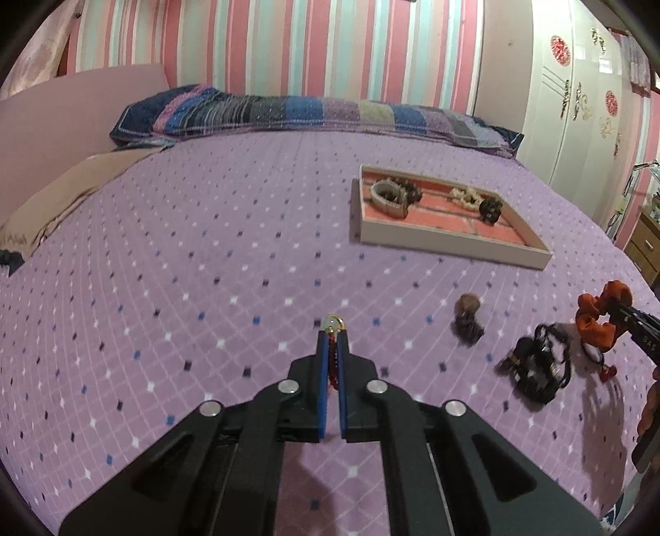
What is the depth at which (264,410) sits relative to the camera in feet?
0.20

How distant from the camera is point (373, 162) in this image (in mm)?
620

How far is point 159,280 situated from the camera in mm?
246

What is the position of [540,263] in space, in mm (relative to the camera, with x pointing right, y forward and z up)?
(350, 316, 13)

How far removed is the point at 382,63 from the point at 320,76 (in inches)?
16.96

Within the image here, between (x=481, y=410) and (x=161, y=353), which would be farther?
(x=161, y=353)

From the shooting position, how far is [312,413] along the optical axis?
0.07 metres

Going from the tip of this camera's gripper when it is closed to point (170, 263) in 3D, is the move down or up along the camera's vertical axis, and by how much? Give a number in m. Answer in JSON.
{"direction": "up", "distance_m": 0.044}

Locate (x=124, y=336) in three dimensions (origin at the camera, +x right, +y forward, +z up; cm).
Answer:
(-20.0, 18.1, -6.4)

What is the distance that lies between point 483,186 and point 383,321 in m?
0.60

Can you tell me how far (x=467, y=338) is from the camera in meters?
0.21

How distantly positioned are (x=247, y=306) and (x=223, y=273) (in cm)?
6.1

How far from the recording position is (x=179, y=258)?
0.28 meters

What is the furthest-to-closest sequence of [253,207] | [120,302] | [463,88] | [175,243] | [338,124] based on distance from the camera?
[463,88], [338,124], [253,207], [175,243], [120,302]

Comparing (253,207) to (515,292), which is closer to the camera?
(515,292)

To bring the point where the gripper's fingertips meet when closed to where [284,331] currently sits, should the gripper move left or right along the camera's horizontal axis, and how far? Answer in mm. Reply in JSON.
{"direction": "left", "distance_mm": 39}

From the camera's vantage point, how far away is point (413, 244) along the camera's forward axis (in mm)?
323

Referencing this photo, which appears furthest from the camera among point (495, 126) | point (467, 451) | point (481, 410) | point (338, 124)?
point (495, 126)

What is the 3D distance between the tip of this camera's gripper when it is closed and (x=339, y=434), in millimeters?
79

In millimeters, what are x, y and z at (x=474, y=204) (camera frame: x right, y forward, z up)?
(299, 457, 139)

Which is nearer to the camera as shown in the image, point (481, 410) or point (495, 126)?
point (481, 410)

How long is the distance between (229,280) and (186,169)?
50.6 centimetres

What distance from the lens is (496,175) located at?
2.408ft

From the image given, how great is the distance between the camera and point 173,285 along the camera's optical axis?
0.24 metres

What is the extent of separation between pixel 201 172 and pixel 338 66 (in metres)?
1.39

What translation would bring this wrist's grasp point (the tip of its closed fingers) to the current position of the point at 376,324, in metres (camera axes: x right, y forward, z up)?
(0.042, 0.094, -0.014)

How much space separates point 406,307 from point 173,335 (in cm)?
22.5
